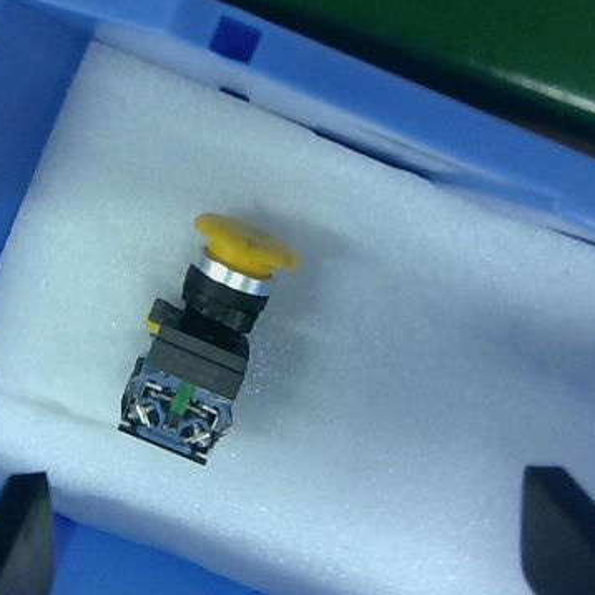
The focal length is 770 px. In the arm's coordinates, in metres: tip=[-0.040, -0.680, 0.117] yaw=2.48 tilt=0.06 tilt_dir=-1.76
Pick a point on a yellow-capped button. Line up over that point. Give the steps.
Yellow-capped button: pixel (240, 246)
Where the gripper would land: (265, 347)
Gap right in the image ≈ -0.009 m
Gap up in the image ≈ 0.039 m
Image right, in the arm's axes = (cos(yaw), sin(yaw)) = (cos(2.48), sin(2.48)) = (-0.789, 0.614)
Image up, in the arm's axes = (-sin(yaw), cos(yaw)) = (-0.614, -0.789)
Move = gap right × image right + gap up × image up = -0.009 × (-0.789, 0.614) + 0.039 × (-0.614, -0.789) = (-0.017, -0.036) m
Goal = tip + move = (-0.040, -0.680) + (-0.017, -0.036) = (-0.057, -0.716) m
Length of the move = √((-0.017)² + (-0.036)²) = 0.040 m
Lined up before the move (within 0.02 m)? 0.040 ≥ 0.02, so no
